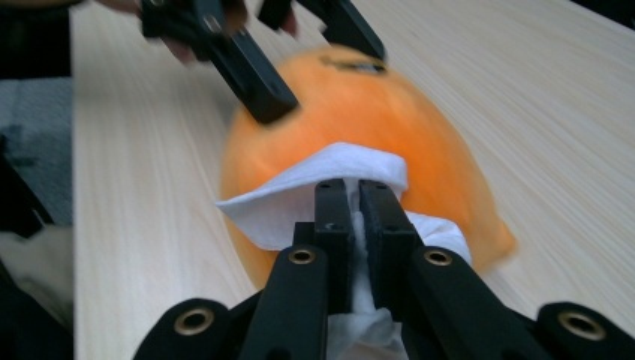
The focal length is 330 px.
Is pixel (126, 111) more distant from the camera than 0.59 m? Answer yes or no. No
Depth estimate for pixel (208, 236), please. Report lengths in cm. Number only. 19.8
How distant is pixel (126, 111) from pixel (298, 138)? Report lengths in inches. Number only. 8.6
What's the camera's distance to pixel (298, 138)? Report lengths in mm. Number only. 116
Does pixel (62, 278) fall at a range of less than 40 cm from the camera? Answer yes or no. Yes
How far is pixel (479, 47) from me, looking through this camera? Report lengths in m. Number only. 0.350
